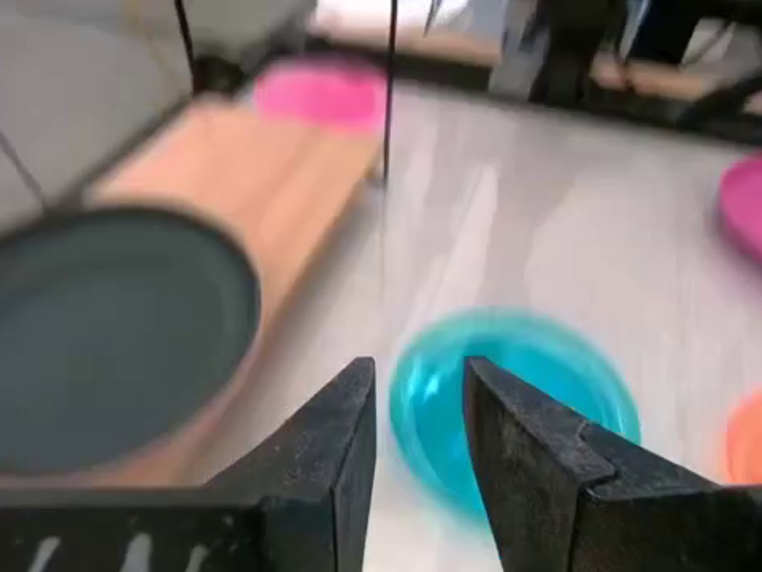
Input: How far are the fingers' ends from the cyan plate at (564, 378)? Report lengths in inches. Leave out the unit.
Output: 11.1
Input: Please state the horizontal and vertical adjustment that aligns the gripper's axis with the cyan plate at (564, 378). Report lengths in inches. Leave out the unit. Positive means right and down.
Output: (4.8, 4.9)
